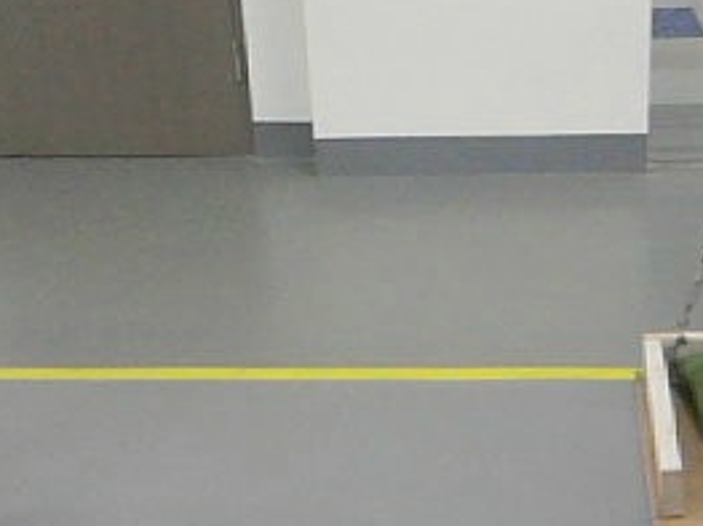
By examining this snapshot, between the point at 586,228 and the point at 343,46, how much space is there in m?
0.96

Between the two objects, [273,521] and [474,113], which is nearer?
[273,521]

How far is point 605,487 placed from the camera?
201.7 centimetres

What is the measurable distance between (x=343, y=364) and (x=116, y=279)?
0.80 meters

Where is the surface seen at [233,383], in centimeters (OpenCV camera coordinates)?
(-22.3, 23.0, 252.2)

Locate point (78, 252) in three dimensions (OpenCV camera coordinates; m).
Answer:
(-0.674, -0.023, 3.360)

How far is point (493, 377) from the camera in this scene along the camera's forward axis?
2.45 meters

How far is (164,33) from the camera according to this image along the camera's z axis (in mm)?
4107

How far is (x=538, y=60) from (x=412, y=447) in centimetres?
178.2

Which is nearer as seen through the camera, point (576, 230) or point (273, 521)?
point (273, 521)

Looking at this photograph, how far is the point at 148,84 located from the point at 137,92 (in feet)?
0.15

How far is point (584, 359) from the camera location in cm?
250.3

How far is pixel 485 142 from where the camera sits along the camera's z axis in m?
3.80

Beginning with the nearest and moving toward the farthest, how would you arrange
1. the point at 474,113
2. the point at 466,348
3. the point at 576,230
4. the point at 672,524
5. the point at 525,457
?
the point at 672,524, the point at 525,457, the point at 466,348, the point at 576,230, the point at 474,113

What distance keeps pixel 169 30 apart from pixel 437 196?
1.05 meters

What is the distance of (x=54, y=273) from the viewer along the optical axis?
10.554ft

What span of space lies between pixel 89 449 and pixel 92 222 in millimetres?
1389

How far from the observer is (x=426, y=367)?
2.52 meters

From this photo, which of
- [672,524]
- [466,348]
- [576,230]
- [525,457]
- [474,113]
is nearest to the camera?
[672,524]

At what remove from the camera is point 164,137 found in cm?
421.3

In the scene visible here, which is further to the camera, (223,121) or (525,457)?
(223,121)

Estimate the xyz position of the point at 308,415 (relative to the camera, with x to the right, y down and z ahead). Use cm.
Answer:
(-7.7, 27.3, 235.6)

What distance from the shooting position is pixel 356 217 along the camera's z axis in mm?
3487
